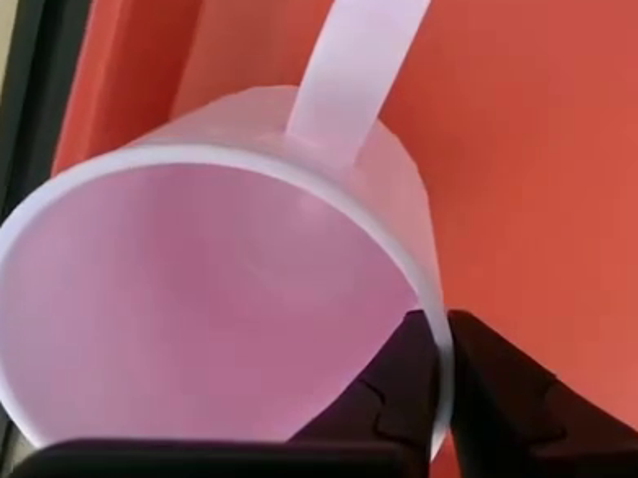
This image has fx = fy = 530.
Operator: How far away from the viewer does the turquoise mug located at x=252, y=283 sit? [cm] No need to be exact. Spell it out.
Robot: no turquoise mug in view
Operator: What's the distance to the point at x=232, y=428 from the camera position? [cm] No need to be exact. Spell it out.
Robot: thirteen centimetres
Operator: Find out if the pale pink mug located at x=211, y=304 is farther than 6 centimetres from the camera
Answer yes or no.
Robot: yes
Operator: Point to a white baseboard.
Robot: not found
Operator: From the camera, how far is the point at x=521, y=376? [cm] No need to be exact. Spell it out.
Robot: seven centimetres
